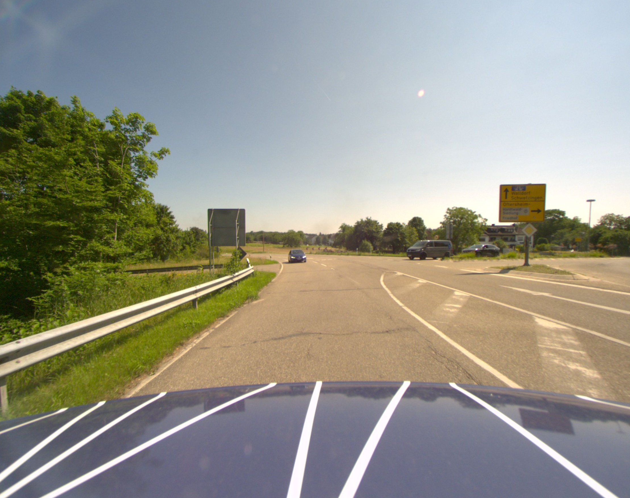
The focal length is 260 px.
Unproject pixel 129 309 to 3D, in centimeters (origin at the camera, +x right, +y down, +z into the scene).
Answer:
(-373, 122, 530)

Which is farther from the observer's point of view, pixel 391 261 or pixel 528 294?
pixel 391 261

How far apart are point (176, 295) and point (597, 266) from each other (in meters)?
21.7

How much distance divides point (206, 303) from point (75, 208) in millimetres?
5801

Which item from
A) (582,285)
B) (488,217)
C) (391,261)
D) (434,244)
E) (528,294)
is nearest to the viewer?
(528,294)

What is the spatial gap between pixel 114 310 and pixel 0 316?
8.87m

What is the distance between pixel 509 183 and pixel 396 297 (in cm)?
1053

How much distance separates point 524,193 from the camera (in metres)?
13.4

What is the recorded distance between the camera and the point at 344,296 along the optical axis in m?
8.47

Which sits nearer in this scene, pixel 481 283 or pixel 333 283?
pixel 481 283

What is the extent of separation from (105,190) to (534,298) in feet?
52.9

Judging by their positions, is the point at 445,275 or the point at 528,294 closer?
the point at 528,294

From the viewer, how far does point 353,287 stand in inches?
406

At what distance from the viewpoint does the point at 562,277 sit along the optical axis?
9.86 meters

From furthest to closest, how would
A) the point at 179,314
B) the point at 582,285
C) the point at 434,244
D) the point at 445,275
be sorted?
1. the point at 434,244
2. the point at 445,275
3. the point at 582,285
4. the point at 179,314

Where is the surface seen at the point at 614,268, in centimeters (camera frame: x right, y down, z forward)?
(1658, 109, 1402)

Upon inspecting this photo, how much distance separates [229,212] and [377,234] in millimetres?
69675

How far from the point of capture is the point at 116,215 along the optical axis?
442 inches

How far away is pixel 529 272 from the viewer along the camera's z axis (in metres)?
11.6

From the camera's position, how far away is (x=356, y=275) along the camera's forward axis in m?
14.1

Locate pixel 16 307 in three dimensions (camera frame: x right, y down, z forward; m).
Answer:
(-11.58, 2.28, 10.31)

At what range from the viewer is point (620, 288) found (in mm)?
7843

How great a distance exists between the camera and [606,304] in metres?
6.17
